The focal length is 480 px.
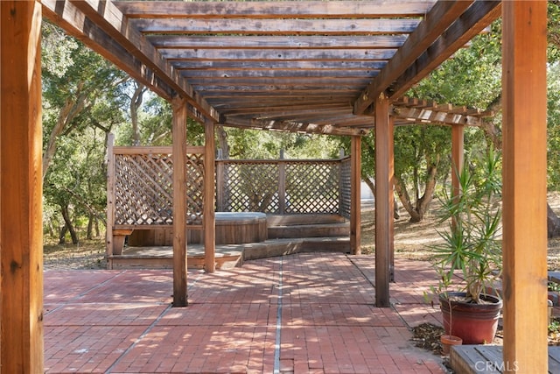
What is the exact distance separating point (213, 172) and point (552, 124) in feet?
22.9

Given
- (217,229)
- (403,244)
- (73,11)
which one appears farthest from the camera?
(403,244)

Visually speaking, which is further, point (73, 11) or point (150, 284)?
point (150, 284)

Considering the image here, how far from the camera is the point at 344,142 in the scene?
1237 centimetres

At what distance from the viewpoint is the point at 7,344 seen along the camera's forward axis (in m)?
2.02

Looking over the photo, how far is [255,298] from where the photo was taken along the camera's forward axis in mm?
5137

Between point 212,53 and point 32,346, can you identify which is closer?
point 32,346

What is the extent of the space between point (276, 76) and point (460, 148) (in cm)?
303

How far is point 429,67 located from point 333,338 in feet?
7.39

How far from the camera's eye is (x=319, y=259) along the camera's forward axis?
7.96 metres

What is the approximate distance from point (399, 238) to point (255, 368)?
8.78 metres

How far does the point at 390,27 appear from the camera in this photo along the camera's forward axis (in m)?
3.32

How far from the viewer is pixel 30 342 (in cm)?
202

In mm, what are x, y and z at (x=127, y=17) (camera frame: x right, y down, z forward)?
(-989, -1099, 3119)

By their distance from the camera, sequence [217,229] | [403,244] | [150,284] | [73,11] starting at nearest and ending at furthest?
[73,11]
[150,284]
[217,229]
[403,244]

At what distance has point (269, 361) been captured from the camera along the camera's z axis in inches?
127

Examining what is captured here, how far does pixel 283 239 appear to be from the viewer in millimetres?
8984

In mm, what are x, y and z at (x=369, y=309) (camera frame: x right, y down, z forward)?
(863, 1179, 4637)

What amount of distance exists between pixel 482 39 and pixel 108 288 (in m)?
6.42

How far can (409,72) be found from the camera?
4.33 meters

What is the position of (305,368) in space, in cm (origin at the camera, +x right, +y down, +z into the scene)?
(17, 116, 309)

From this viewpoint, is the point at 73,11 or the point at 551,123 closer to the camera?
the point at 73,11

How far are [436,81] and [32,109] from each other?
8.17 metres
